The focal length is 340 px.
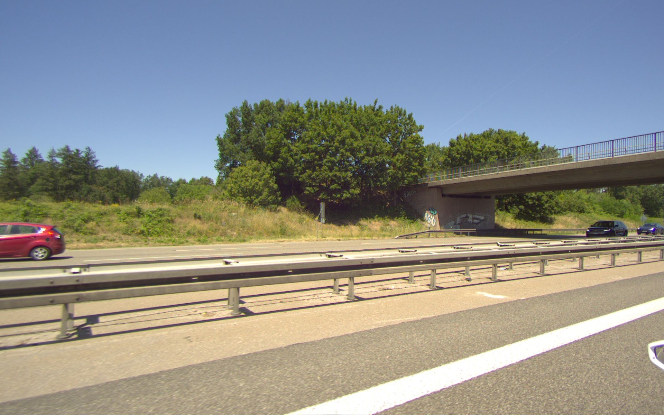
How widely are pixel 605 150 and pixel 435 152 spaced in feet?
137

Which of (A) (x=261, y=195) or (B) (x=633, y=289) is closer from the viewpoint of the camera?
(B) (x=633, y=289)

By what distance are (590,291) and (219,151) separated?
1798 inches

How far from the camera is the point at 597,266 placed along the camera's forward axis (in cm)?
985

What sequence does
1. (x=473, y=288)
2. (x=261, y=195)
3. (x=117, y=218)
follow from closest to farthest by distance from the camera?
(x=473, y=288) → (x=117, y=218) → (x=261, y=195)

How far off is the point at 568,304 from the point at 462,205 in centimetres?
4320

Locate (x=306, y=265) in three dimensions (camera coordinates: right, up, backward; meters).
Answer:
(-0.42, -0.81, -5.19)

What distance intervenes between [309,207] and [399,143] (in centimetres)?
1350

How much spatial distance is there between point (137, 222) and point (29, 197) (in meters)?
6.74

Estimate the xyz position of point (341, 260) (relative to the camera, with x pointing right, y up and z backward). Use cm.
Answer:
(11, -78, -542)

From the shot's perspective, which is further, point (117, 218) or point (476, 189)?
point (476, 189)

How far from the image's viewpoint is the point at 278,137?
128ft

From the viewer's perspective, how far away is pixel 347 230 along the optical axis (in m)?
33.2

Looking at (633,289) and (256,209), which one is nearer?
(633,289)

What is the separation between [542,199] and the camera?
179 feet

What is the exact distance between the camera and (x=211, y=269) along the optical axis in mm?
4437

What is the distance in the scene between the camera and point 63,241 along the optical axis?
13190mm

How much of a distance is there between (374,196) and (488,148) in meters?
21.8

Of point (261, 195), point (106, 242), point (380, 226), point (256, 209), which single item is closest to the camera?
point (106, 242)

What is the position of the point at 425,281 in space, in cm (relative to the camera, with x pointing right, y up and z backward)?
(193, -145, -719)

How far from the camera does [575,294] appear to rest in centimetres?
624

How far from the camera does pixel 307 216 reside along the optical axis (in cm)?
3735

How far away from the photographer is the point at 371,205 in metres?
43.1
